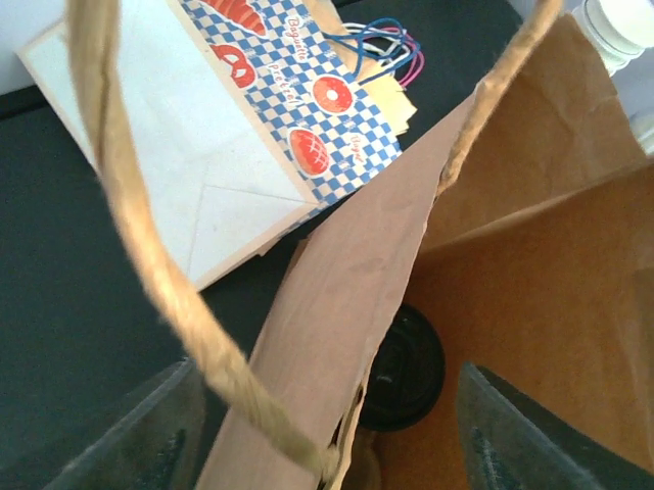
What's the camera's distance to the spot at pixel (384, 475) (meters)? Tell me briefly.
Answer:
Approximately 0.316 meters.
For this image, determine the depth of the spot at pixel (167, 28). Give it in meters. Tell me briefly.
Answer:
Roughly 0.356 meters from the viewpoint.
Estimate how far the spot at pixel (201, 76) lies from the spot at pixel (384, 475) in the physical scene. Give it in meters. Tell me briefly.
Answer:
0.371 meters or so.
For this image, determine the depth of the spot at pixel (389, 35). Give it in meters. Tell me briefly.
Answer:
Somewhere near 0.522 meters.
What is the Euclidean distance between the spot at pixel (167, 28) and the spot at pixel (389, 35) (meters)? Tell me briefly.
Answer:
roughly 0.292 meters
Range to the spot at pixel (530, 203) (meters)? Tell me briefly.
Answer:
Roughly 0.184 meters.
